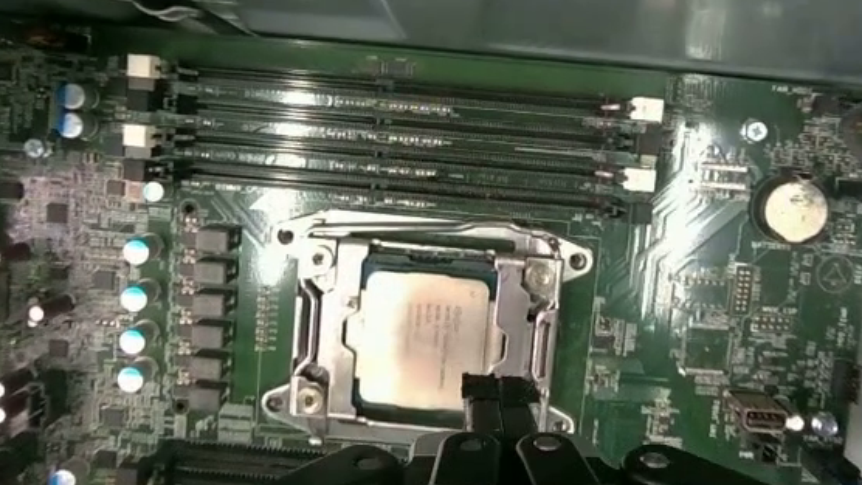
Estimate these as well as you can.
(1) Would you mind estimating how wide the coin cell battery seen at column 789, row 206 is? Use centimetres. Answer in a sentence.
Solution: From the image, the width of the coin cell battery seen at column 789, row 206 is estimated at 2.4 cm.
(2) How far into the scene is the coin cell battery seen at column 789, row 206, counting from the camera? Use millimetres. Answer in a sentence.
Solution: In this image, the depth of the coin cell battery seen at column 789, row 206 is roughly 194 mm.
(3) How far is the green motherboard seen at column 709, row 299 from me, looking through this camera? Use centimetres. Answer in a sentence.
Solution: The green motherboard seen at column 709, row 299 has a depth from the camera of 20.2 cm.
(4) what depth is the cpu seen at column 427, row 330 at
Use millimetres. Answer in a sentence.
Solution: In this image, the depth of the cpu seen at column 427, row 330 is roughly 194 mm.
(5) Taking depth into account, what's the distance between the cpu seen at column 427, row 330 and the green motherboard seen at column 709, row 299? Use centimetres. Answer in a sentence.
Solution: The Euclidean distance from the cpu seen at column 427, row 330 to the green motherboard seen at column 709, row 299 measures 9.4 cm.
